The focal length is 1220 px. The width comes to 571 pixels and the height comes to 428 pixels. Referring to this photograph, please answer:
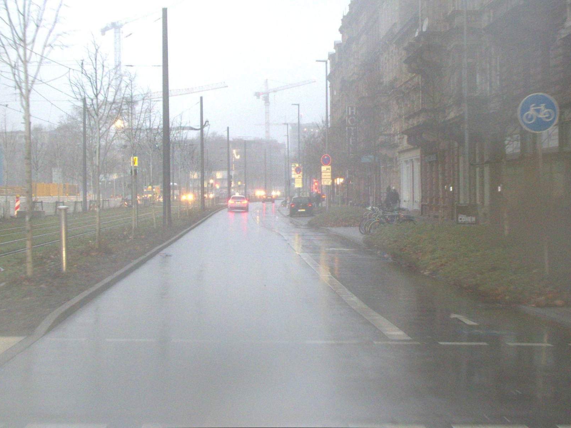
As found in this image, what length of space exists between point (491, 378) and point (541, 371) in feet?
2.50

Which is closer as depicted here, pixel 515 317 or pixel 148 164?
pixel 515 317

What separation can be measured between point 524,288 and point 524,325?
0.57 meters

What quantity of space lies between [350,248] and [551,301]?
47165 mm

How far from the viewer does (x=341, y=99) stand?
2551 inches

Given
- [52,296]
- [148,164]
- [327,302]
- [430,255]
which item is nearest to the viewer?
[52,296]

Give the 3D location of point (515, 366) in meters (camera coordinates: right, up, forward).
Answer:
(3.47, -2.29, 18.49)

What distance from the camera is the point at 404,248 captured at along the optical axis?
32.4 metres

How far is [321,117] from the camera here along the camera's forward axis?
213ft

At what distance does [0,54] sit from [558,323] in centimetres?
962

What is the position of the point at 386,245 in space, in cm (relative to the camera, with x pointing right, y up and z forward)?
(299, -92, 3619)

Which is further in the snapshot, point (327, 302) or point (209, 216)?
point (327, 302)

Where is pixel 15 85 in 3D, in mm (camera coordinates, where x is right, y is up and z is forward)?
(-4442, 2093, 20007)

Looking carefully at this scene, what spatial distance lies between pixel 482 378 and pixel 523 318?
1099 millimetres

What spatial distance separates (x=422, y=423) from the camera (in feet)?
27.6

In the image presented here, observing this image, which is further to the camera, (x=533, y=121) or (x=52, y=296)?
(x=533, y=121)

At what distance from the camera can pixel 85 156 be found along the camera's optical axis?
178 ft

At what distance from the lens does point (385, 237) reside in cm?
3850

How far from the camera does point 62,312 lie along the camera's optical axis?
1468cm

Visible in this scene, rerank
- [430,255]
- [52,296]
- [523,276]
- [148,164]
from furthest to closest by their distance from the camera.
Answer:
[148,164] → [430,255] → [523,276] → [52,296]

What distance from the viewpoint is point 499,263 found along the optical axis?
2215 centimetres

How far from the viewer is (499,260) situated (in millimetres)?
22741

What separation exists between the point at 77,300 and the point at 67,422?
26.9ft
